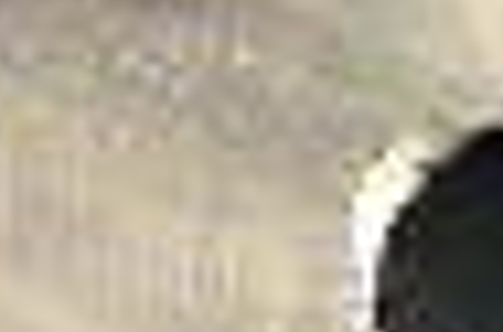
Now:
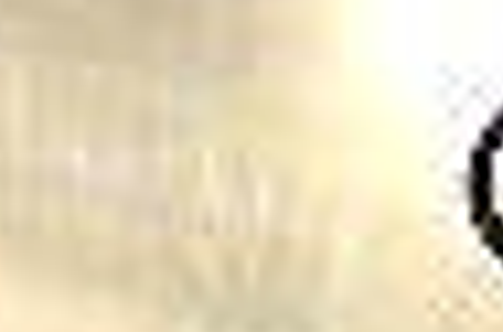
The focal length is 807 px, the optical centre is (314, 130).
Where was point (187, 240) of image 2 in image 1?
[262, 315]
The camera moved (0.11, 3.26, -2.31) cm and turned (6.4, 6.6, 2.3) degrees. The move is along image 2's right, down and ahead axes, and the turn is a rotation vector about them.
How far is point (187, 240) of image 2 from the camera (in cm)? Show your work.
Same point in image 1: (262, 315)
Lens distortion: small
With the camera's turn undone = (262, 315) rotated by (-6.4, -6.6, -2.3) degrees = (174, 420)
Disparity in y = 420 − 240 = 180 px
Pixels from centre = 420 − 130 = 290 px
Depth = (focal length × move down − pixels from centre × move ahead) / disparity = (807 × 3.26 − 290 × (-2.31)) / 180 = (2630.82 − (-669.9)) / 180 = 3300.72 / 180 = 18.3 cm
